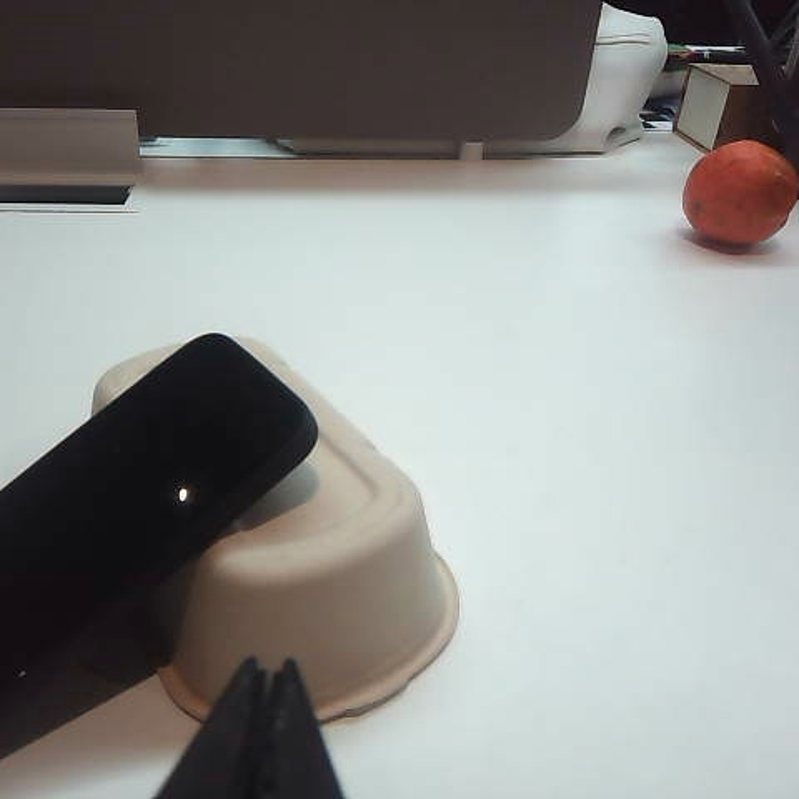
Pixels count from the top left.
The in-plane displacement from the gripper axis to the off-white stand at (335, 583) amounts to 4 millimeters right and 94 millimeters down.
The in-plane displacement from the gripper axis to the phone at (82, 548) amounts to 77 millimeters left and 87 millimeters down.
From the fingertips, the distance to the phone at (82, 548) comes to 165 millimeters.
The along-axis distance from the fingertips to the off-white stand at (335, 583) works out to 112 millimeters.
